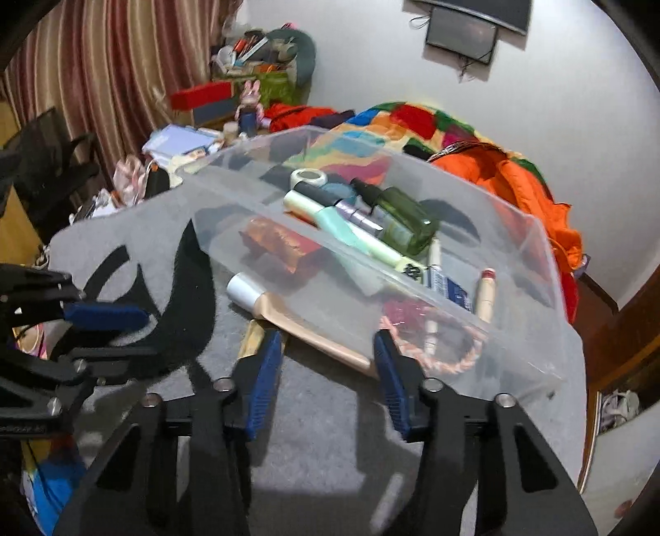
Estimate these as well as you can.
Checking pixel x=368, y=113 against pixel x=129, y=316, the one with less depth is pixel x=129, y=316.
Checking pixel x=364, y=271 against pixel x=458, y=168, the one with less depth is pixel x=364, y=271.
Checking pixel x=354, y=80 against pixel x=372, y=299, the one with less depth is pixel x=372, y=299.
From where the picture was taken, pixel x=255, y=175 is about 21.7 cm away.
